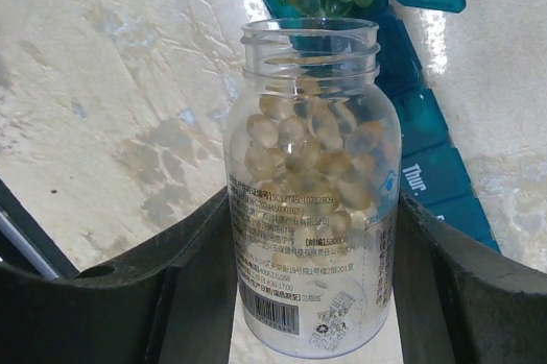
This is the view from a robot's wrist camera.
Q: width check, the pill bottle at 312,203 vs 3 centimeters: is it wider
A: yep
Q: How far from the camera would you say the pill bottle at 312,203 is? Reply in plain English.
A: The estimated depth of the pill bottle at 312,203 from the camera is 10.1 centimeters.
